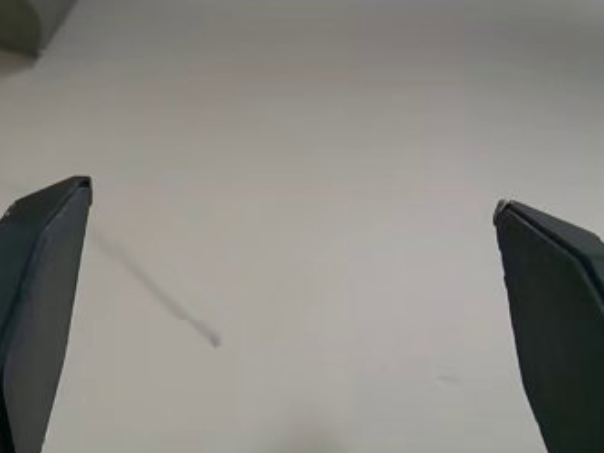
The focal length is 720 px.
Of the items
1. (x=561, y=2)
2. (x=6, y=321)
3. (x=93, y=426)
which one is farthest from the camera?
(x=561, y=2)

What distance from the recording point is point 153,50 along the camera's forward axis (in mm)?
209

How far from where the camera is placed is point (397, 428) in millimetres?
161

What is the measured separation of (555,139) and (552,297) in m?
0.124

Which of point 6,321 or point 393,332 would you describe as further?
point 393,332

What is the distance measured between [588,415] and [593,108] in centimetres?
15.8

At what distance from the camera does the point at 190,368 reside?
15.9cm

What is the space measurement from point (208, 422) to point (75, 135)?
3.34 inches

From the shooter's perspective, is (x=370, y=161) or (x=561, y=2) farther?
(x=561, y=2)

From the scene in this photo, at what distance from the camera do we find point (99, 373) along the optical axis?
0.504ft

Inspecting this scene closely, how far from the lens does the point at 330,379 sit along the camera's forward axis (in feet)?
0.538

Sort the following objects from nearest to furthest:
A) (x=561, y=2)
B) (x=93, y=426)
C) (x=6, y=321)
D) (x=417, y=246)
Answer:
(x=6, y=321) → (x=93, y=426) → (x=417, y=246) → (x=561, y=2)

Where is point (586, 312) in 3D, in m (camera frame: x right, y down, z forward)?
(0.036, 0.011, 0.097)

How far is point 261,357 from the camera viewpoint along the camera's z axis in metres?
0.163

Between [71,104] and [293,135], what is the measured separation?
63mm

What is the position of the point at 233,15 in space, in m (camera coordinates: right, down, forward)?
(-0.022, -0.068, 0.224)

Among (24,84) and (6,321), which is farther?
(24,84)

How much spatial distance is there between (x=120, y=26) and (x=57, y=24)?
2.0 cm

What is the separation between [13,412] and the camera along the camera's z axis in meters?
0.083

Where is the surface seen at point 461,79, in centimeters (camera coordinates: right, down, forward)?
(4.9, -4.6, 22.6)

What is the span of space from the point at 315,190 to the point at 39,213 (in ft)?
0.318

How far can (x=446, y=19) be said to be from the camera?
0.241 m

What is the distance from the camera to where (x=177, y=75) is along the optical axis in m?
0.206
